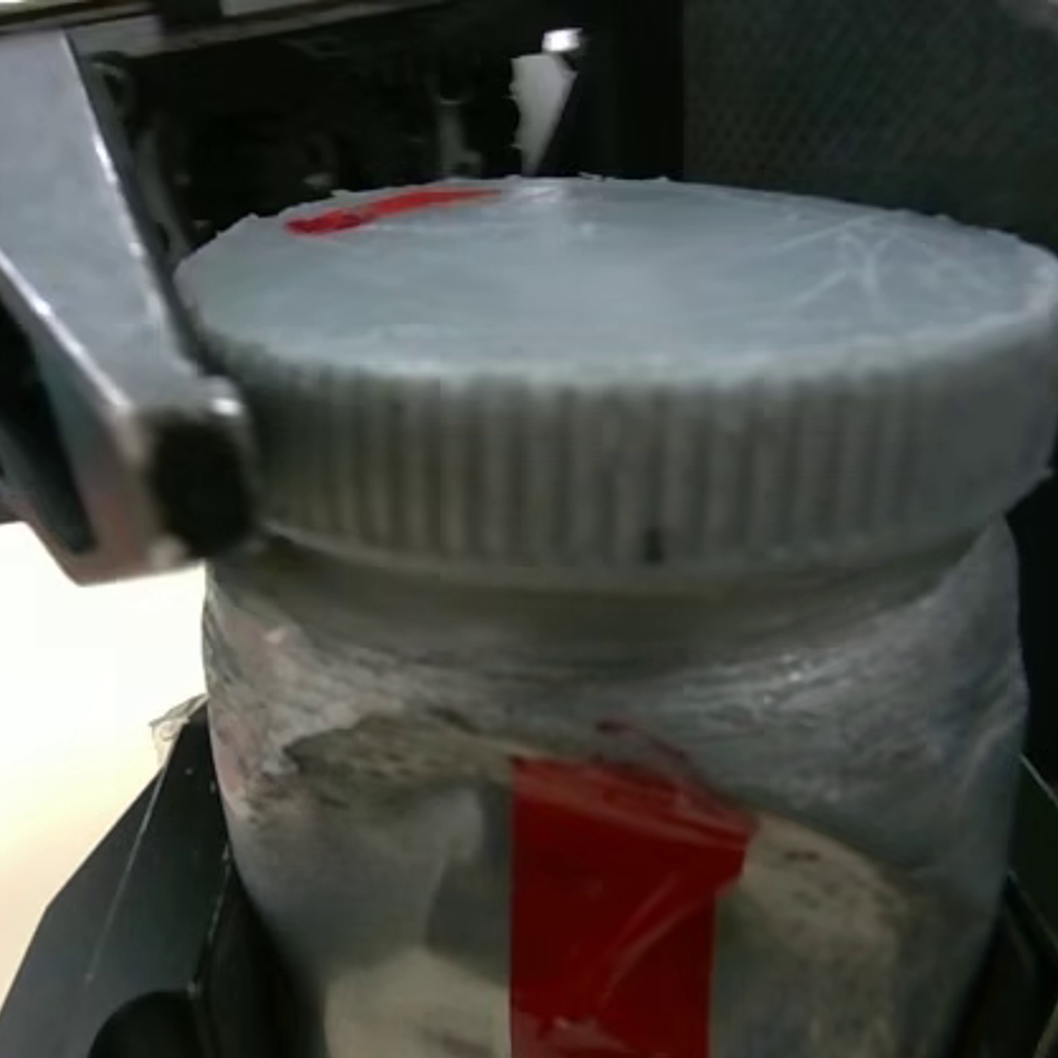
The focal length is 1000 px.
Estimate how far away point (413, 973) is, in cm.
5.8
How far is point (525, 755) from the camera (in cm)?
5.3
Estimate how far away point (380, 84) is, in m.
0.093
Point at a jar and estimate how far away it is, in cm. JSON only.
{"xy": [618, 702], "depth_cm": 5.2}
